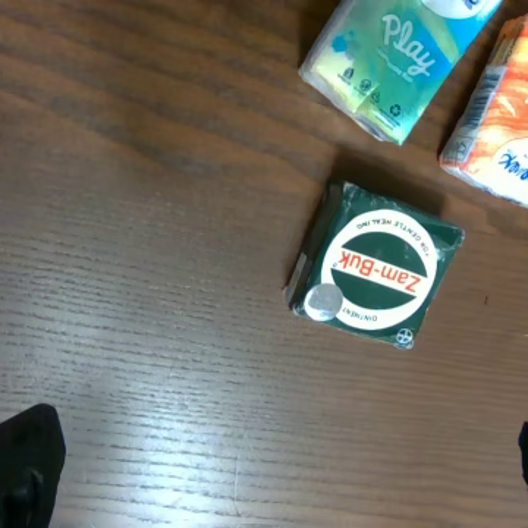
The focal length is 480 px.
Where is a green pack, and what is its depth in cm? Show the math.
Location: (380, 248)
Edge pixels: (346, 328), (399, 203)
Size in pixels = sqrt((399 - 346)^2 + (328 - 203)^2) = 136 px
True size: about 6.0 cm
Distance from the camera = focal length * true size / size in pixels = 480 * 6.0 / 136 = 21.2 cm
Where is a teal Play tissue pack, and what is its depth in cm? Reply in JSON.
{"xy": [393, 43], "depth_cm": 18.1}
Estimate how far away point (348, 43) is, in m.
0.18
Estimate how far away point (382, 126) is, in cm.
19.3
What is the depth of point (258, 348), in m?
0.23
